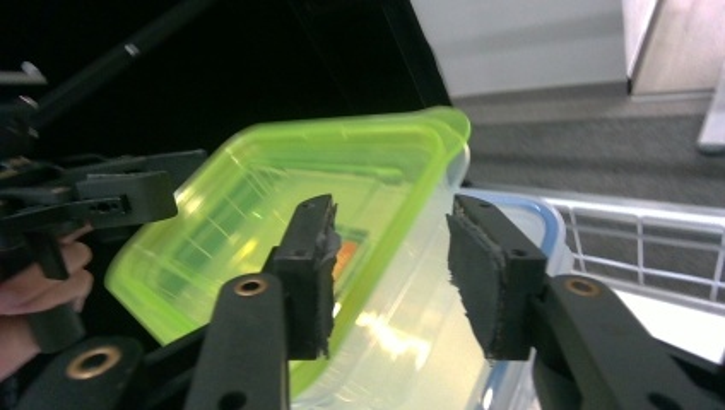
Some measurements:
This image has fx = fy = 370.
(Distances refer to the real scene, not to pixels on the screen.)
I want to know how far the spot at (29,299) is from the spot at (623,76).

175.5 cm

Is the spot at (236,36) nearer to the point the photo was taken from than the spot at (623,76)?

yes

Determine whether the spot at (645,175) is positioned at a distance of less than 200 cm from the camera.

yes

